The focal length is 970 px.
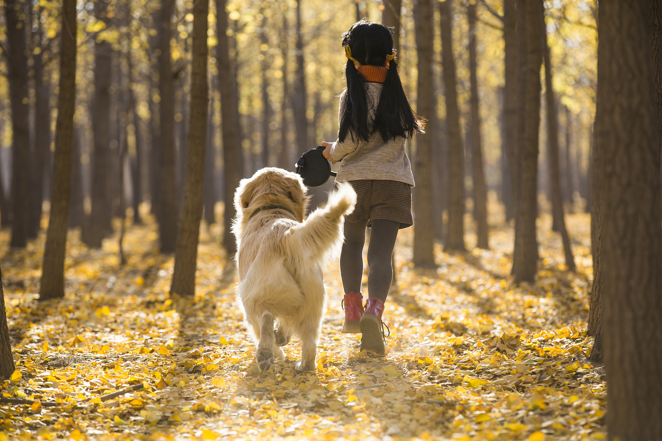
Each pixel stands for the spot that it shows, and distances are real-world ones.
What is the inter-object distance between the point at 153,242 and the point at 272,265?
926 inches

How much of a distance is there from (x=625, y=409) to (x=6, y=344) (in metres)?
4.14

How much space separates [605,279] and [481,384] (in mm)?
1750

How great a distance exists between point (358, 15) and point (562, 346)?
44.2ft

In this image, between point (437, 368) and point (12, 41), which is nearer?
point (437, 368)

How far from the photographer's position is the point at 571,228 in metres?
34.2

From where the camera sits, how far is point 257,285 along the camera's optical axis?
22.2ft

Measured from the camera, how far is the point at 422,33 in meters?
16.9

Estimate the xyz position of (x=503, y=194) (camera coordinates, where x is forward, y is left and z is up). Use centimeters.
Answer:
(4403, -784, 118)

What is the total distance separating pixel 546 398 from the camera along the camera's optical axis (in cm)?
547

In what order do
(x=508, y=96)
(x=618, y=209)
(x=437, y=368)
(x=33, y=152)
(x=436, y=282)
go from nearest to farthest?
1. (x=618, y=209)
2. (x=437, y=368)
3. (x=436, y=282)
4. (x=508, y=96)
5. (x=33, y=152)

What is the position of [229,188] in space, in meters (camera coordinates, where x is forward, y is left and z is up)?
(20.22, 2.11, 0.67)

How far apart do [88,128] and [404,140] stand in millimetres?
40877

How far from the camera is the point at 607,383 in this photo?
4473 mm

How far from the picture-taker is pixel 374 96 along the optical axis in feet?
23.5

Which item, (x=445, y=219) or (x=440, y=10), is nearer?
(x=440, y=10)

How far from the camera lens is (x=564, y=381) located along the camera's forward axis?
5.93 metres

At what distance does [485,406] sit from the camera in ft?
18.1

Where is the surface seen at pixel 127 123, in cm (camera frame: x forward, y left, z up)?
(1812, 381, 181)

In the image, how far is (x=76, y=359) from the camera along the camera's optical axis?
783 cm

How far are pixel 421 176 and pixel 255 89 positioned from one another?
31958 millimetres

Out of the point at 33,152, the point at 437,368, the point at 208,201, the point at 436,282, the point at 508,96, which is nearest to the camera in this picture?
the point at 437,368

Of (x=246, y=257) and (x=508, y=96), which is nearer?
(x=246, y=257)
